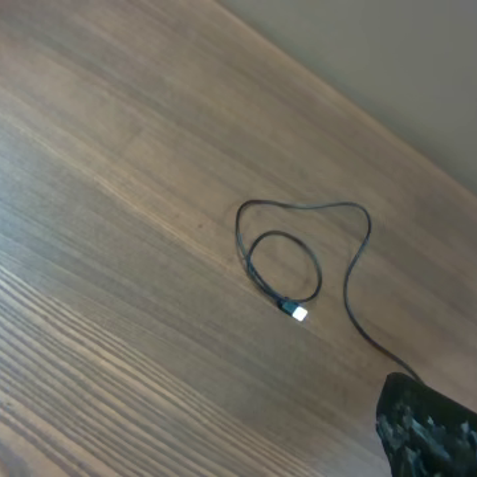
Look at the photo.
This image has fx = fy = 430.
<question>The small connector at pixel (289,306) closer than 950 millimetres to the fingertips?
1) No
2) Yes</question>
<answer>2)</answer>
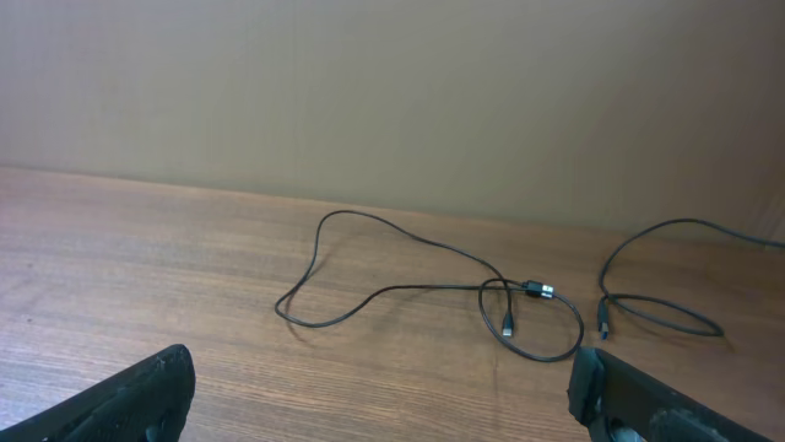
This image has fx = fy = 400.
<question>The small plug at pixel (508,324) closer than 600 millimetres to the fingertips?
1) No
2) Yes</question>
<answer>2)</answer>
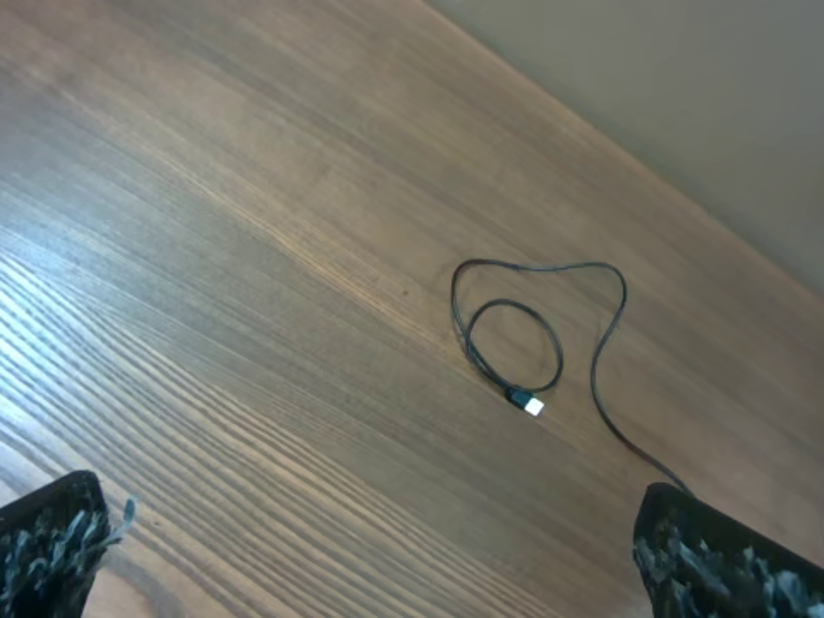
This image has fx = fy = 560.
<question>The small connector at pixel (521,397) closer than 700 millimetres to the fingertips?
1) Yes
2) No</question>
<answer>1)</answer>
